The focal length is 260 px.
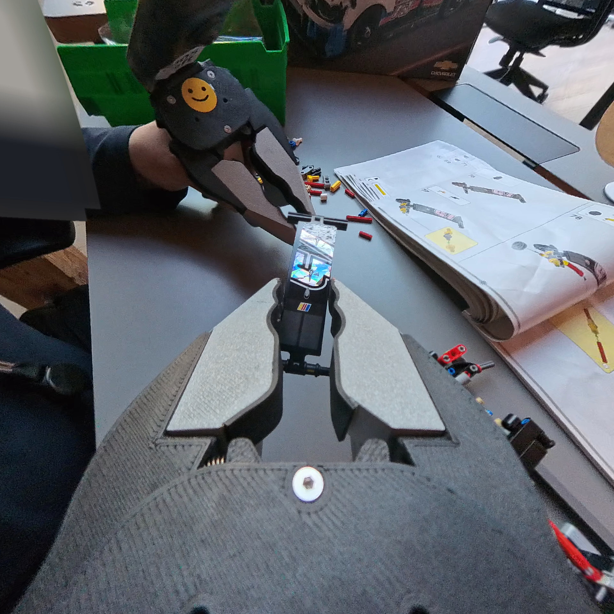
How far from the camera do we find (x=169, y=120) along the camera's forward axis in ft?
0.633

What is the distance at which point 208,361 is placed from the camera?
82 mm

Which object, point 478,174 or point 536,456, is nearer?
point 536,456

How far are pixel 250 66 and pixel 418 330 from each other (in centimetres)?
40.2

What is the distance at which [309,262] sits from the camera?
147 mm

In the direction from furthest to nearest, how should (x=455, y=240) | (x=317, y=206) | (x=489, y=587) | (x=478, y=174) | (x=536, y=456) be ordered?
(x=478, y=174) > (x=317, y=206) > (x=455, y=240) > (x=536, y=456) > (x=489, y=587)

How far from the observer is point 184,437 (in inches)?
2.44

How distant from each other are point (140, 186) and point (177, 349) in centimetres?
18.4

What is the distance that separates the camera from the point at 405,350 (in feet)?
0.288

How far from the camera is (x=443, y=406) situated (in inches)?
2.72

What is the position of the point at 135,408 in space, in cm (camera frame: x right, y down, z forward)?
(-4.5, 2.7, 6.8)

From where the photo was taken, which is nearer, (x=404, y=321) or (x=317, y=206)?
(x=404, y=321)

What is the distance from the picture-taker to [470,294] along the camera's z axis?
0.232 metres

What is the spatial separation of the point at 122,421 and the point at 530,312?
268mm

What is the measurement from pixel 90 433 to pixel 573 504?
0.363 metres

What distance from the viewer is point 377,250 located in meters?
0.289

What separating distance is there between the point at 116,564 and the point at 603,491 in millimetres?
287

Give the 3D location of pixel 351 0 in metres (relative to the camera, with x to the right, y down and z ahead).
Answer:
(0.078, -0.533, 0.448)

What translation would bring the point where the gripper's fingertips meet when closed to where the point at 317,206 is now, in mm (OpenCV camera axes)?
(13, -113, 171)

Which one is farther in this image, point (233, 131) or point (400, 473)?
point (233, 131)

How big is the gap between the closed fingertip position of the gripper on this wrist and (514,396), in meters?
0.200

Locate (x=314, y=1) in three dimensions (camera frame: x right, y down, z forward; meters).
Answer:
(0.013, -0.540, 0.455)

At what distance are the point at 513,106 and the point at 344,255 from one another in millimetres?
484

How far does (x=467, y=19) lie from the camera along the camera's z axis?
0.443 metres

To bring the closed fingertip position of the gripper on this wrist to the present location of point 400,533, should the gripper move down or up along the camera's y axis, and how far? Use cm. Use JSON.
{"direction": "down", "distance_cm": 5.2}

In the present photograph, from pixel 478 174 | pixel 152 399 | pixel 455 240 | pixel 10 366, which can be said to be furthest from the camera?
pixel 478 174

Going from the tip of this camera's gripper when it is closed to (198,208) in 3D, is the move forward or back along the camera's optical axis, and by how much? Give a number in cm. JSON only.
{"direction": "forward", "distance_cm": 16.6}
